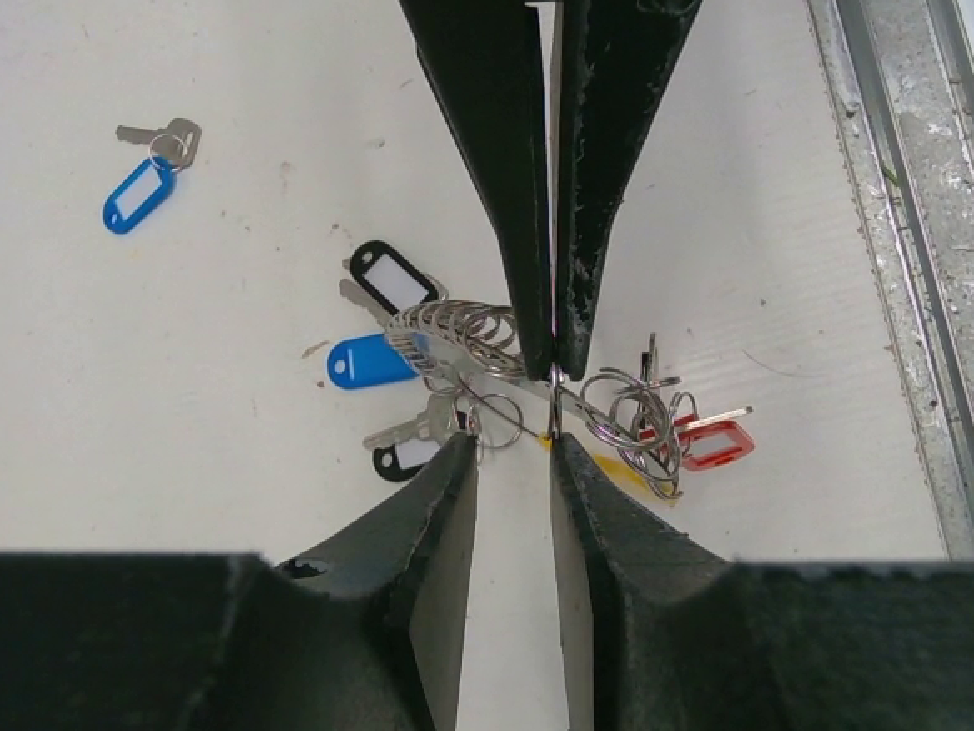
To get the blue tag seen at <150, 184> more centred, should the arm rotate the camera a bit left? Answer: yes
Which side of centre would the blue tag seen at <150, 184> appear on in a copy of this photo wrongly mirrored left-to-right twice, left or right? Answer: left
